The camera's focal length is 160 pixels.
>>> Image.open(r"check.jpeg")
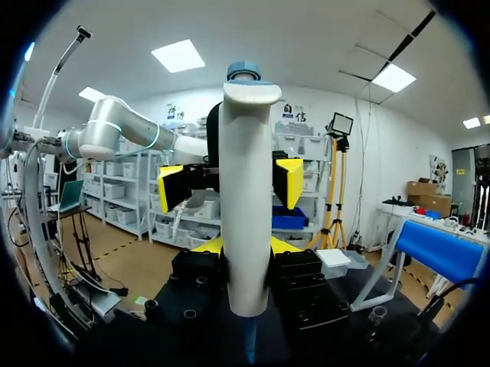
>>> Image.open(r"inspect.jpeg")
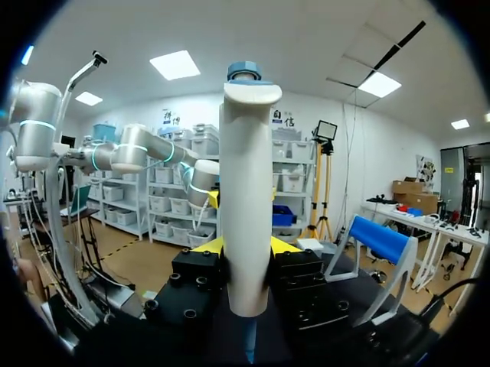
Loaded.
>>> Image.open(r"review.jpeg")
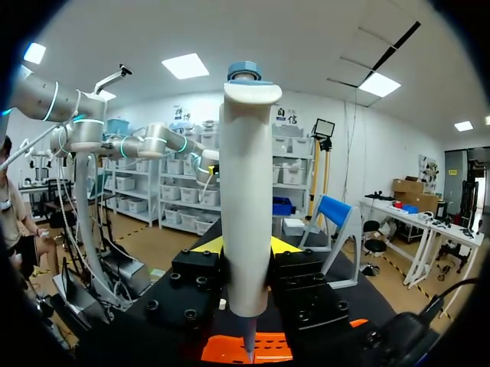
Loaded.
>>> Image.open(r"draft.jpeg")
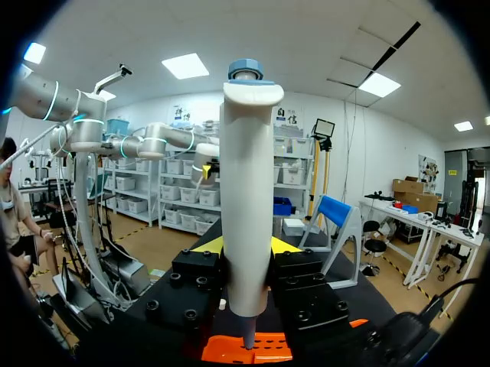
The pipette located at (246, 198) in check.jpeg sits 0.08m from the camera.
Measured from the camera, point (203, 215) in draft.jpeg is 2.49m away.
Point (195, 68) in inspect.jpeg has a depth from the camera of 1.81m.
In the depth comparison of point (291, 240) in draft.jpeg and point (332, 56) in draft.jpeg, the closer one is point (291, 240) in draft.jpeg.
